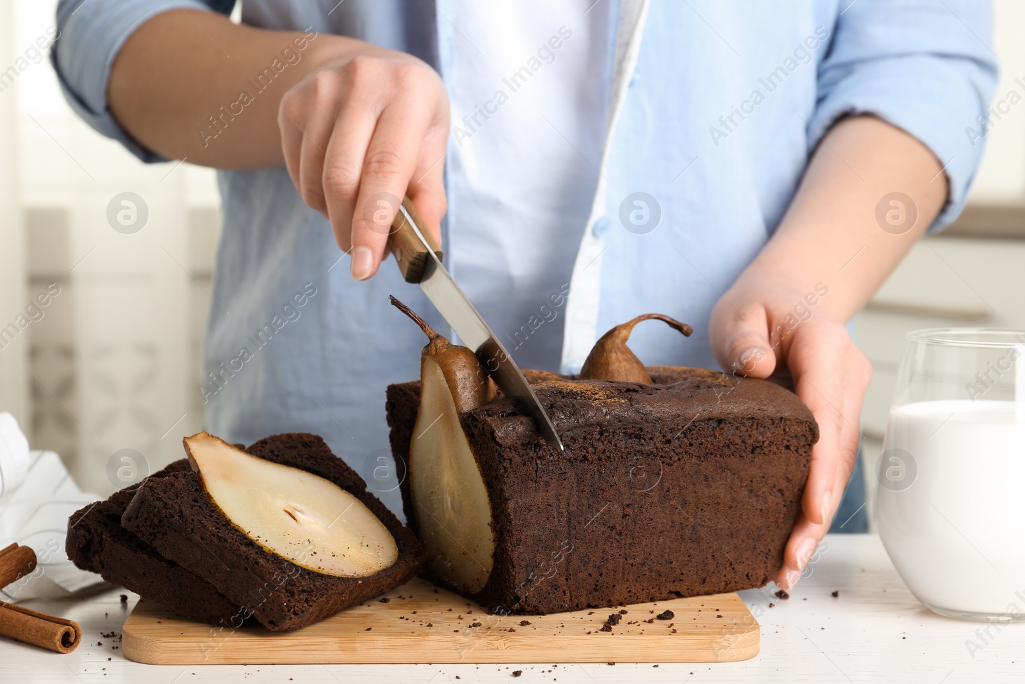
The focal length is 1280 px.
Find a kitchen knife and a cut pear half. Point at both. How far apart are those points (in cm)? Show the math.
Kitchen knife: at (461, 312), depth ≈ 49.4 cm
Cut pear half: at (448, 489), depth ≈ 51.0 cm
Offset in the image plane ≈ 7.0 cm
Depth offset = 51.0 - 49.4 = 1.6 cm
Total distance = √(offset in the image plane² + depth offset²) = √(7.0² + 1.6²) = 7.2 cm
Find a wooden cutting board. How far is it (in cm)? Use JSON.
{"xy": [460, 635], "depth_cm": 47.4}
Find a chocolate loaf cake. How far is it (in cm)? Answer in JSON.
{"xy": [630, 487], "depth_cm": 50.7}
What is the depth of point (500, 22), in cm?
64.6
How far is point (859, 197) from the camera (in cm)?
64.3
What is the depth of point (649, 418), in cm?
50.3
